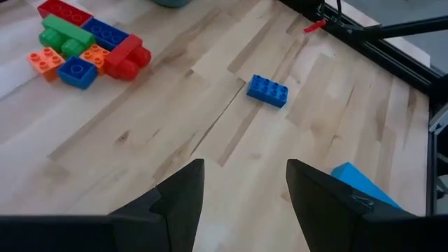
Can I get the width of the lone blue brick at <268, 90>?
about 36 mm
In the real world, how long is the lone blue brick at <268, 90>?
about 67 mm
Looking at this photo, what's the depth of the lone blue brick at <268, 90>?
about 366 mm
